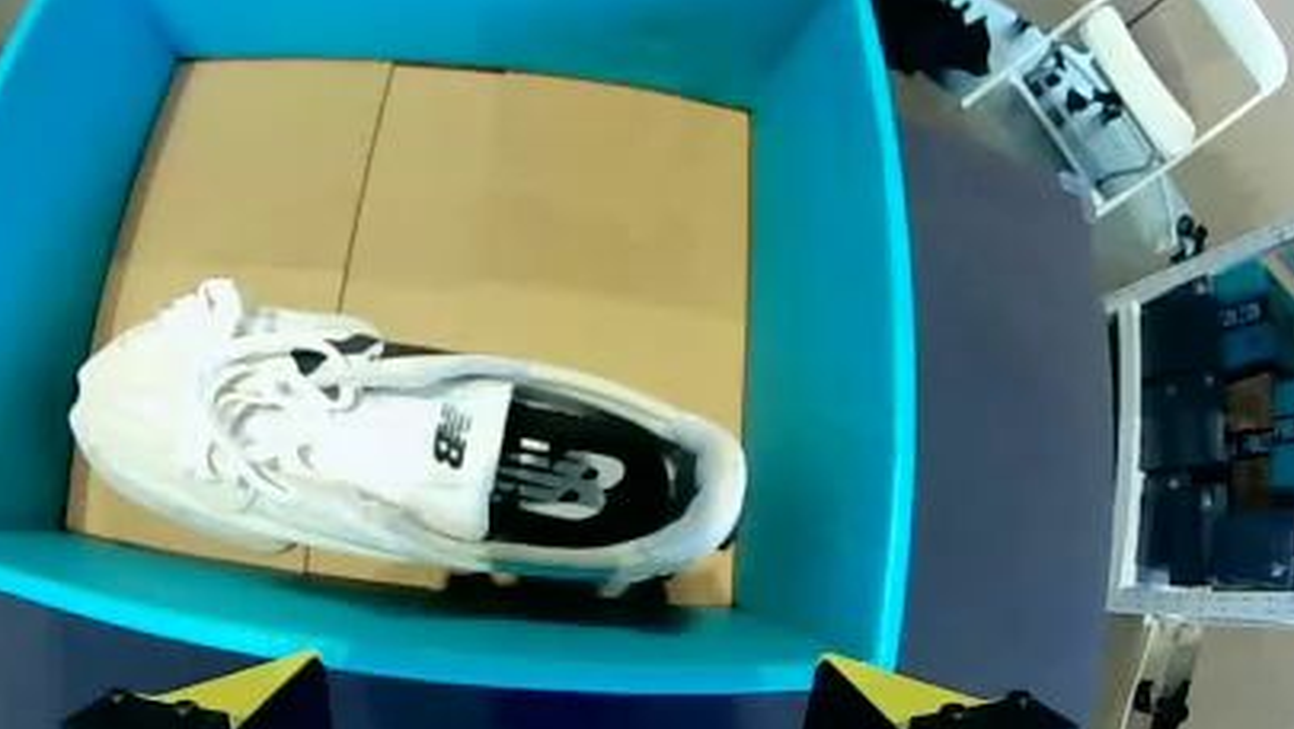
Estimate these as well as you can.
(1) How far away does the shoe at (266, 426) sit from the point where this was shot? Report lengths in mm. No need to be exact.
Solution: roughly 224 millimetres
(2) What would you say the width of the shoe at (266, 426) is? Report lengths in mm. No need to be exact.
Solution: roughly 70 millimetres
